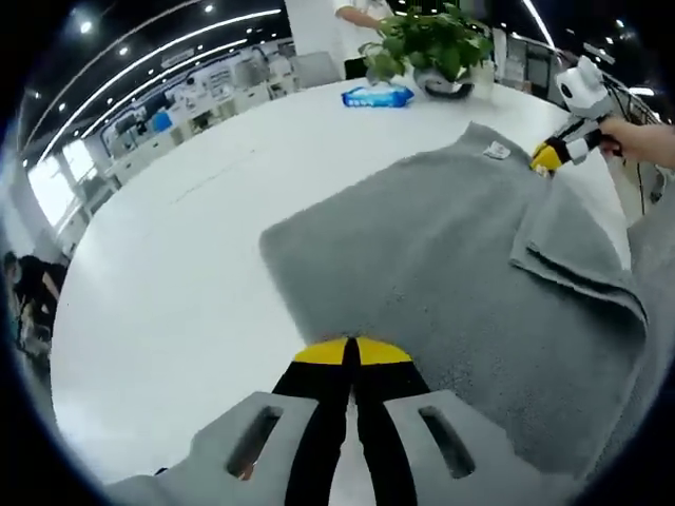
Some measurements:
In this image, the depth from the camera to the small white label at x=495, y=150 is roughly 24 cm.
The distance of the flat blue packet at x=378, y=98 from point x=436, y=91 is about 20 cm.
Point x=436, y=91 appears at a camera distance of 47 cm.
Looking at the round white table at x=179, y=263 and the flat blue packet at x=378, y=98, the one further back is the flat blue packet.
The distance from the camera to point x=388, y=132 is 33 cm.
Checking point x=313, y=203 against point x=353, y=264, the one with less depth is point x=353, y=264.
